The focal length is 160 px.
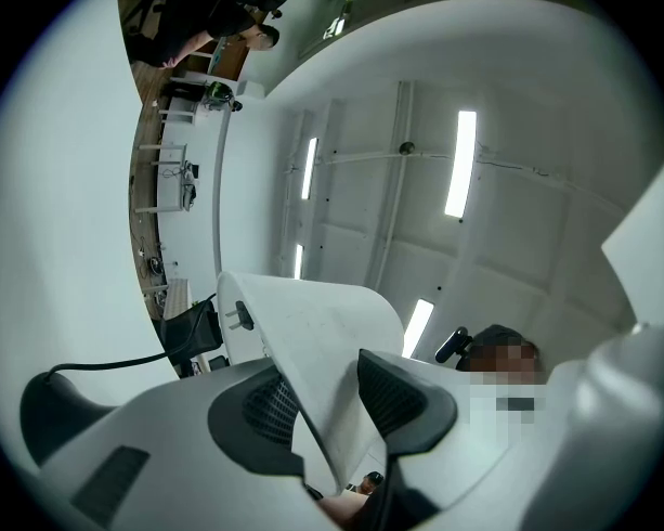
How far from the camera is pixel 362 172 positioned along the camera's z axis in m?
2.825

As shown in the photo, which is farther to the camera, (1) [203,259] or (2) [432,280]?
(1) [203,259]

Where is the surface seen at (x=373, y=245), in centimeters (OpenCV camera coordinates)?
(70.2, -34.4, 273.8)

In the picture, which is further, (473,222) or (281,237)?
(281,237)

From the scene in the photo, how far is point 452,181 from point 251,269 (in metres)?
4.423

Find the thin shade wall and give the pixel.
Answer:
(319, 338)

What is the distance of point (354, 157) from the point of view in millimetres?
2680

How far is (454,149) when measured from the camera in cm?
173.1

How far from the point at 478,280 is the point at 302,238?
11.524 ft

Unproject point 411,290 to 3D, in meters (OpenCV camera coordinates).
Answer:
(1.322, 0.422, 2.562)

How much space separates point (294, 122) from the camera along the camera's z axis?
3488 millimetres

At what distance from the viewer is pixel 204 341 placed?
1.194 meters

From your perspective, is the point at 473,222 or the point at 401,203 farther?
the point at 401,203

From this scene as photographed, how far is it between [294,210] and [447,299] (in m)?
3.832

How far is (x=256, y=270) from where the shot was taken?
13.686ft

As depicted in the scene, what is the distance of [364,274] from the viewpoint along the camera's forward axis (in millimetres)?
2907

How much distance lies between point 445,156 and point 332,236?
8.231 ft

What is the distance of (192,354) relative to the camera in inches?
43.04
